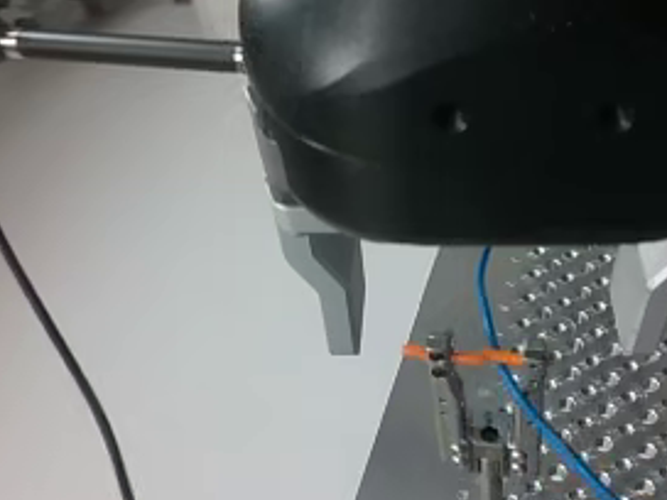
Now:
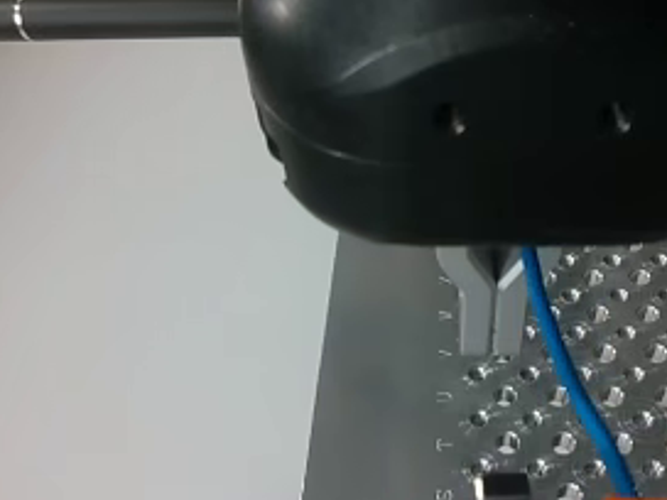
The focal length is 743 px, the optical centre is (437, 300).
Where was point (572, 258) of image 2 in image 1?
[607, 279]
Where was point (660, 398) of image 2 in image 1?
[647, 385]
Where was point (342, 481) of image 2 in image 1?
[413, 403]
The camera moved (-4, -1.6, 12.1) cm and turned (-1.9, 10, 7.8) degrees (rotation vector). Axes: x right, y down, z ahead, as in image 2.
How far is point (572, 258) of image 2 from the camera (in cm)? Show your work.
Match in image 1: (607, 279)
Lens distortion: small
With the camera's turn undone = (607, 279) rotated by (1.9, -10, -7.8) degrees = (469, 241)
Disparity in x = 469 - 572 = -103 px
Pixels from centre = 469 - 437 = 32 px
Depth = (focal length * move right - pixels from centre * move ahead) / disparity = (743 * (-4) - 32 * 12.1) / (-103) = (-2972 - 387.2) / (-103) = -3359.2 / (-103) = 32.6 cm
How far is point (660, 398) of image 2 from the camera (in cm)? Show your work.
Match in image 1: (647, 385)
Lens distortion: small
With the camera's turn undone = (647, 385) rotated by (1.9, -10, -7.8) degrees = (520, 338)
Disparity in x = 520 - 660 = -140 px
Pixels from centre = 520 - 437 = 83 px
Depth = (focal length * move right - pixels from centre * move ahead) / disparity = (743 * (-4) - 83 * 12.1) / (-140) = (-2972 - 1004.3) / (-140) = -3976.3 / (-140) = 28.4 cm
